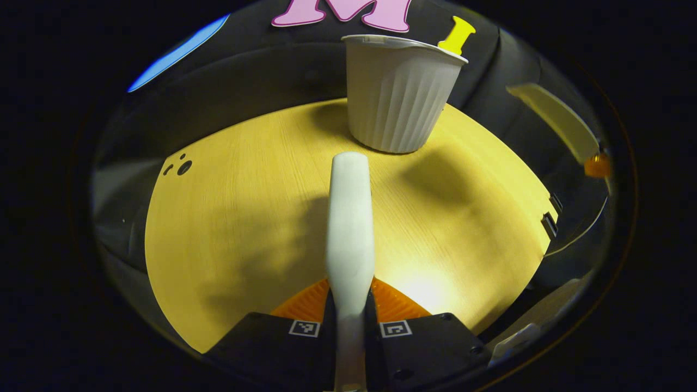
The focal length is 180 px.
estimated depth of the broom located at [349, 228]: 117 mm
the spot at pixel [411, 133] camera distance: 273 mm
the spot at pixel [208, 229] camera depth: 212 mm
